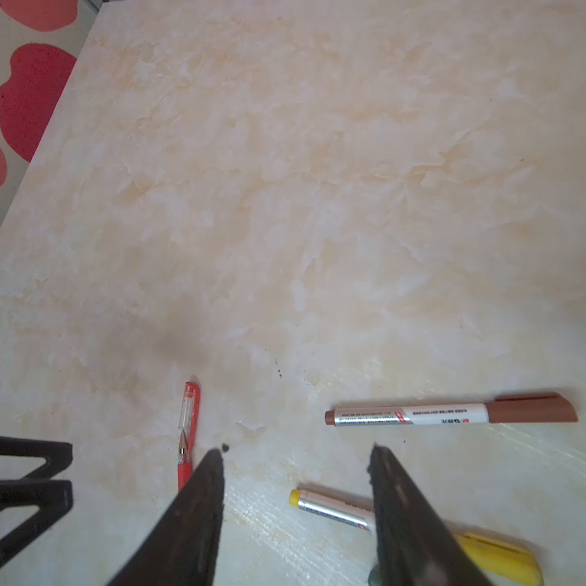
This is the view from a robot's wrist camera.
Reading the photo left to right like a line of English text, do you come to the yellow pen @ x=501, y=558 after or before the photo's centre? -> after
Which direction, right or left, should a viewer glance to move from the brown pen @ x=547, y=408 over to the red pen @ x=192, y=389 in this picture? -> left
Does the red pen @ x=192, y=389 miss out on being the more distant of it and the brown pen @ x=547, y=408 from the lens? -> no
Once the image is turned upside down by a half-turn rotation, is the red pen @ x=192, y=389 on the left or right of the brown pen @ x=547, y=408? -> right
